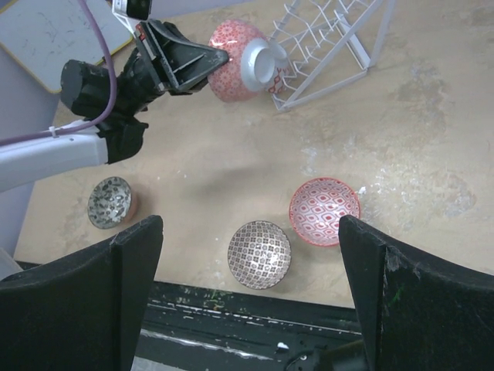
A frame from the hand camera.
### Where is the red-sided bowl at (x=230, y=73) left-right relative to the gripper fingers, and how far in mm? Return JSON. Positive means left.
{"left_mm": 28}

